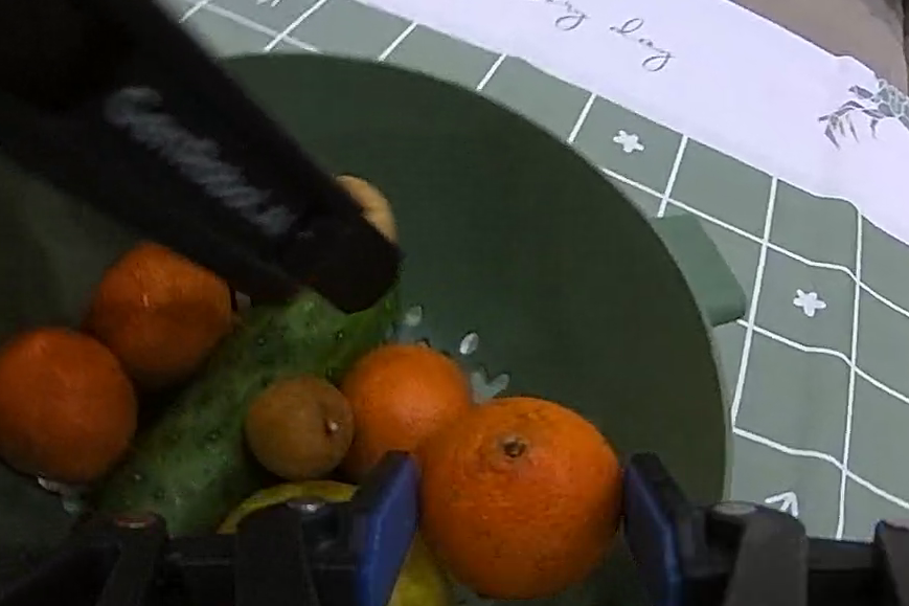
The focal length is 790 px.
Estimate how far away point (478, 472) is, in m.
0.138
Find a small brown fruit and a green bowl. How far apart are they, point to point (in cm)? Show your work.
Small brown fruit: at (299, 427), depth ≈ 17.8 cm
Green bowl: at (589, 304), depth ≈ 21.8 cm
Difference in the image plane ≈ 7.6 cm
Depth difference = 21.8 - 17.8 = 4.0 cm
Total distance = √(difference in the image plane² + depth difference²) = √(7.6² + 4.0²) = 8.6 cm
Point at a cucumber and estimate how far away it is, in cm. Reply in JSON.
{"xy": [182, 469], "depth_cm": 17.7}
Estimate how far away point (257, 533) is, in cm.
8.8
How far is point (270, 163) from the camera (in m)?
0.083
